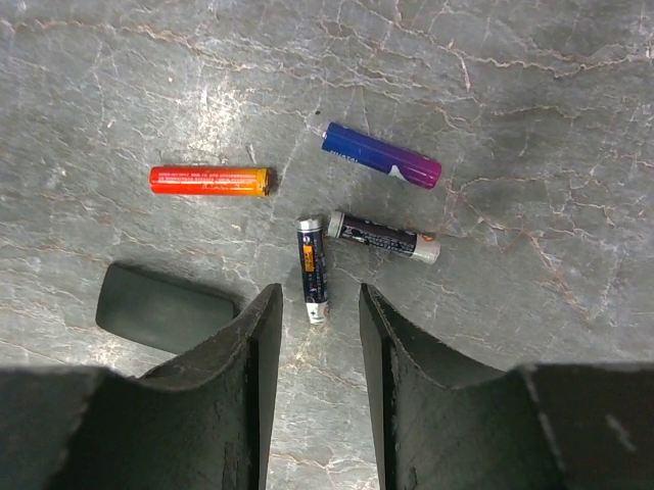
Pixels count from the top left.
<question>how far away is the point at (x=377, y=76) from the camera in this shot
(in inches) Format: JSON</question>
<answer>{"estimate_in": 5.5}</answer>
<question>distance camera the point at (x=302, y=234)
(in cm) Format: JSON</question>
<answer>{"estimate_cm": 14.9}</answer>
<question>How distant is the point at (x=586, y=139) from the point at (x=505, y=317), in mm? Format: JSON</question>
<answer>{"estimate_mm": 74}</answer>
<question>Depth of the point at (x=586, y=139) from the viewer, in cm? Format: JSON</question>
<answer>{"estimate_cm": 14.4}</answer>
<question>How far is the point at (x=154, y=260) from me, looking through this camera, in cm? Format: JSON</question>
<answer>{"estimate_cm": 16.2}</answer>
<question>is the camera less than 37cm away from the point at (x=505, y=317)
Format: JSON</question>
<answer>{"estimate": true}</answer>
